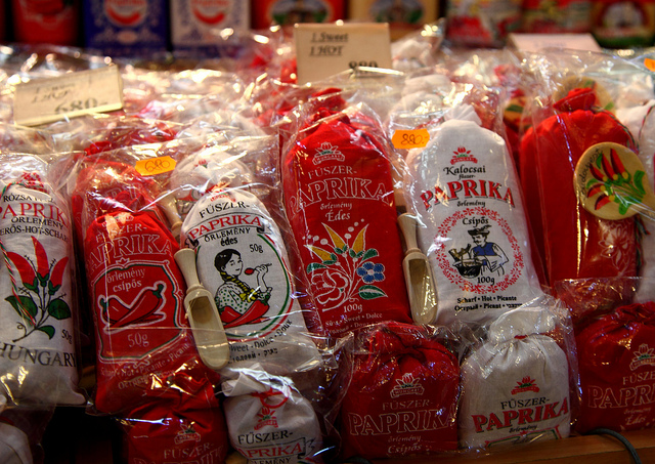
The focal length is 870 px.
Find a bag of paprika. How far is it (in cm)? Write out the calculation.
Pixel: (346, 221)
Opposite edges: (323, 109), (364, 324)
Apparent span = √((364 - 323)² + (324 - 109)²) = 219 px
Physical span ≈ 14.2 cm
Depth = focal length · physical span / apparent span = 870 · 14.2 / 219 = 56.4 cm
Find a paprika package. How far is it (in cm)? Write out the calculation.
Pixel: (132, 285)
Opposite edges: (112, 152), (148, 399)
Apparent span = √((148 - 112)² + (399 - 152)²) = 250 px
Physical span ≈ 15.1 cm
Depth = focal length · physical span / apparent span = 870 · 15.1 / 250 = 52.5 cm
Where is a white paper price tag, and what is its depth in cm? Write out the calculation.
Pixel: (68, 96)
Opposite edges: (13, 108), (122, 84)
Apparent span = √((122 - 13)² + (108 - 84)²) = 112 px
Physical span ≈ 8.6 cm
Depth = focal length · physical span / apparent span = 870 · 8.6 / 112 = 66.8 cm
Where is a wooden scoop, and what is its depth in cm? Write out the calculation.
Pixel: (203, 314)
Opposite edges: (182, 249), (219, 368)
Apparent span = √((219 - 182)² + (368 - 249)²) = 125 px
Physical span ≈ 7.6 cm
Depth = focal length · physical span / apparent span = 870 · 7.6 / 125 = 52.9 cm
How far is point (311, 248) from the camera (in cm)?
56.2
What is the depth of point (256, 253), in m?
0.543
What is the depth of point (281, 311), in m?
0.533
